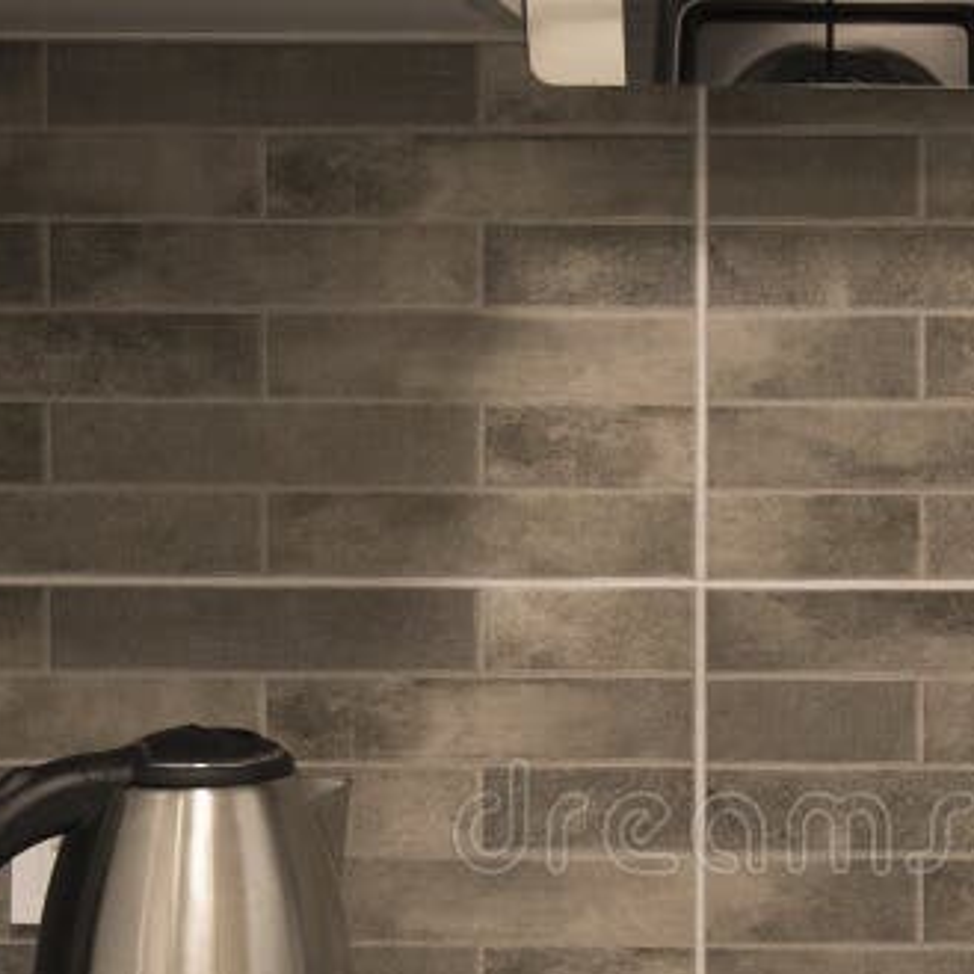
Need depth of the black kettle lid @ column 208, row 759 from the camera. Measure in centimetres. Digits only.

174.8

